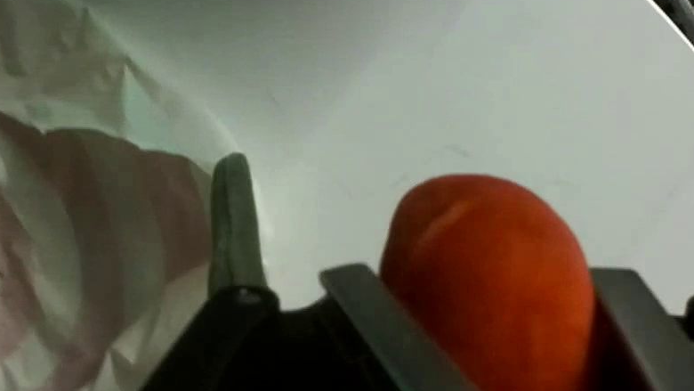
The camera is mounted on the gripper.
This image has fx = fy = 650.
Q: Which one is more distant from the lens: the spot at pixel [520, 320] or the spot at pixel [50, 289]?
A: The spot at pixel [50, 289].
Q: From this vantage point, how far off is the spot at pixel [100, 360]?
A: 13.2 inches.
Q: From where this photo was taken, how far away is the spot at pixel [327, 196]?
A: 12.6 inches.
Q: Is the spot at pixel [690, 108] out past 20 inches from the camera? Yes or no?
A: No.
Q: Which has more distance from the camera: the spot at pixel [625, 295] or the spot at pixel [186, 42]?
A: The spot at pixel [186, 42].
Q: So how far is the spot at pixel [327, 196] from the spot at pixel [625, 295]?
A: 8.4 inches.
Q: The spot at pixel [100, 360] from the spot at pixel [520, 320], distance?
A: 10.9 inches.
